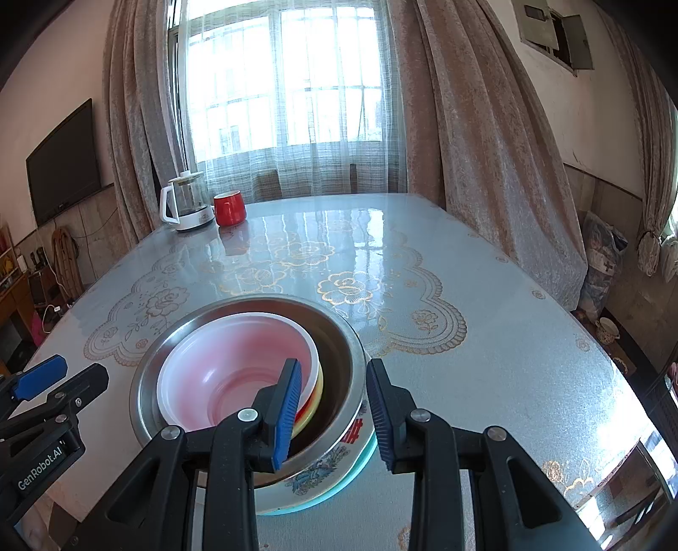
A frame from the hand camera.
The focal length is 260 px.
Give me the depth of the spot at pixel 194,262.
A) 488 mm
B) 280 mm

A)

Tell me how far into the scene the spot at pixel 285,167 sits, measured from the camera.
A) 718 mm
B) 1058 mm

B)

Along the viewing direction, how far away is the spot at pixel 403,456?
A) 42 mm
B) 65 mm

B)

